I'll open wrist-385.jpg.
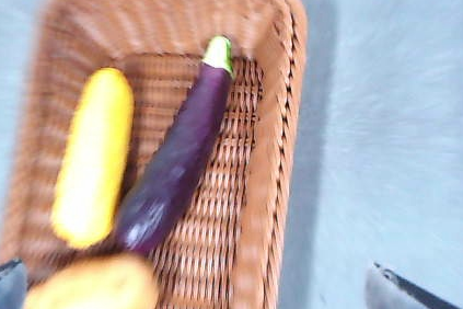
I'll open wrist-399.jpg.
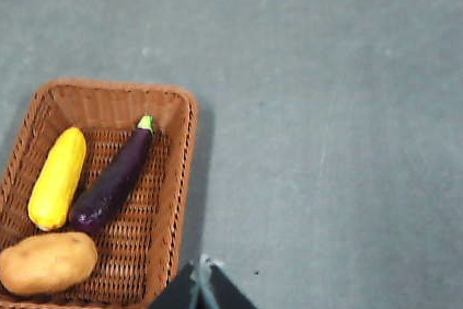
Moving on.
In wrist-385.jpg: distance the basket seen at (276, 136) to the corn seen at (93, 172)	12.9 cm.
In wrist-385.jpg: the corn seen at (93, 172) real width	4.4 cm.
